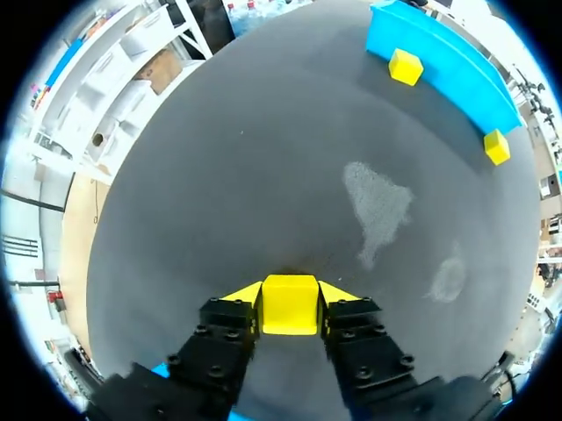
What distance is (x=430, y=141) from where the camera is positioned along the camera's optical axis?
12.8 cm

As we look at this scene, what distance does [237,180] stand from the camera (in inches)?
5.24

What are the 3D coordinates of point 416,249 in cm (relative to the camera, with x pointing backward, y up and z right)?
(-11.6, -2.7, 9.8)

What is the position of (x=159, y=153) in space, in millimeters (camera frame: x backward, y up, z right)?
(-143, 60, -129)

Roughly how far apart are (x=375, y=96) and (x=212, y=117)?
0.512 ft

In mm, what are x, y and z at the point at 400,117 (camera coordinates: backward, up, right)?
(-133, 91, 104)

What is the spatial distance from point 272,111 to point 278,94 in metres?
0.023

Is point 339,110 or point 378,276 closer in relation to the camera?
point 378,276

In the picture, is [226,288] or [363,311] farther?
[226,288]

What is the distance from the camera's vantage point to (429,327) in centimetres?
10.4

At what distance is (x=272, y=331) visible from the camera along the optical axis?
3.39 inches

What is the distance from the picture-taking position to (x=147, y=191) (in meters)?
0.138

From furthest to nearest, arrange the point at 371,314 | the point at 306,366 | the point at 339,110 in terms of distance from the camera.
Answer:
the point at 339,110 → the point at 306,366 → the point at 371,314

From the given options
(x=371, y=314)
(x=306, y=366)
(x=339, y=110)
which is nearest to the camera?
(x=371, y=314)

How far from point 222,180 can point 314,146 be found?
7.5 centimetres

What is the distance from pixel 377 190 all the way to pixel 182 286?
170mm

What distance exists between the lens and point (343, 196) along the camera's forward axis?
12.6 cm

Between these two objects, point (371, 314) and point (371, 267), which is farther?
point (371, 267)

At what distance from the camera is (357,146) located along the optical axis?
0.131m

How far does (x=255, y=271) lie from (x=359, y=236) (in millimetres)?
76

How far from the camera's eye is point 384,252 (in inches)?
4.66

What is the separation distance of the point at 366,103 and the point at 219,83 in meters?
0.151

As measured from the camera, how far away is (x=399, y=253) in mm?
117
